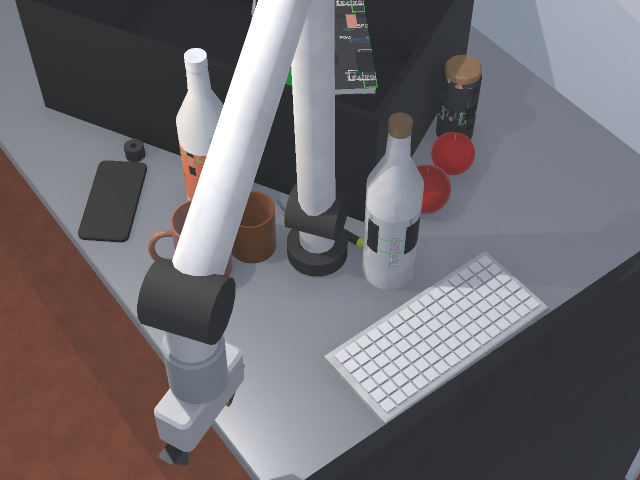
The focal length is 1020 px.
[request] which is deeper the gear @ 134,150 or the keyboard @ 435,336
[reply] the gear
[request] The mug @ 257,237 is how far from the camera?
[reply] 1.46 m
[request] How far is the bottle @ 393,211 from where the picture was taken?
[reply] 1.34 m
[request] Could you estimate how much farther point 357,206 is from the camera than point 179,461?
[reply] 0.41 m
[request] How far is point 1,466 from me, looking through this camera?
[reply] 2.29 m
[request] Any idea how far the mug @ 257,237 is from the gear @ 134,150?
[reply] 0.29 m
